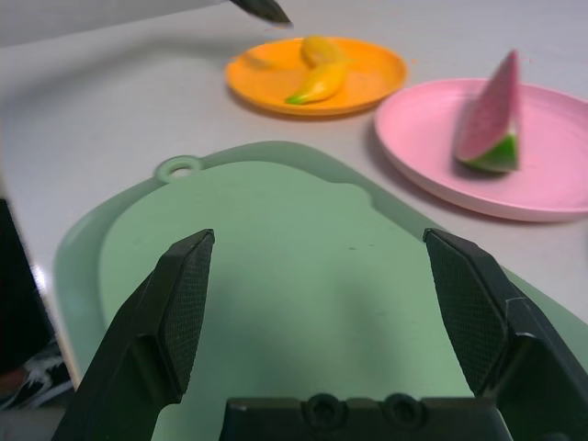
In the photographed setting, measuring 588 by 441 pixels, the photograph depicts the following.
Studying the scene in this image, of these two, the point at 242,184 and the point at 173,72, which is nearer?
the point at 242,184

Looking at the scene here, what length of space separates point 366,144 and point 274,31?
0.332 m

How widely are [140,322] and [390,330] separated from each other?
0.141m

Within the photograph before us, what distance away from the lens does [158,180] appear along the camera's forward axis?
291mm

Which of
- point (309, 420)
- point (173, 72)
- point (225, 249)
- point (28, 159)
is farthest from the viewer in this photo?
point (173, 72)

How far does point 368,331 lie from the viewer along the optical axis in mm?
187

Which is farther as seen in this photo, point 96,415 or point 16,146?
point 16,146

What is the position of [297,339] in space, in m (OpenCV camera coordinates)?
(0.004, 0.061, 0.184)

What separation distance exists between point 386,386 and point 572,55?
18.18 inches

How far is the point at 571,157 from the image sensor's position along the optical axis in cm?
27.2

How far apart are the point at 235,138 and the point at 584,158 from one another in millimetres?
281

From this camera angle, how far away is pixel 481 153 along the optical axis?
0.246 metres

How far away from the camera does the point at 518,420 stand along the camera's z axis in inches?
3.14

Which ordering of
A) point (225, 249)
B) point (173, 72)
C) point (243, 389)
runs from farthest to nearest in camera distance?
point (173, 72) → point (225, 249) → point (243, 389)

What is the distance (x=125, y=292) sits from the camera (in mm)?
206

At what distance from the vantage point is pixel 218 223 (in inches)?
9.73

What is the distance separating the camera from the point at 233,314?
0.195 m

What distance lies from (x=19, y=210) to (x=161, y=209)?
0.114 m

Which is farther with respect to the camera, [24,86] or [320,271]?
[24,86]

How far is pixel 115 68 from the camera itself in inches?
18.48

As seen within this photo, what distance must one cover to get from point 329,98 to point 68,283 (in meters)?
0.286

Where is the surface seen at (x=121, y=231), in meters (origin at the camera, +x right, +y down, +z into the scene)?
(-0.113, 0.008, 0.242)

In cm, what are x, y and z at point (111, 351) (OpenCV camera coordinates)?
(-3.6, 2.7, 7.4)
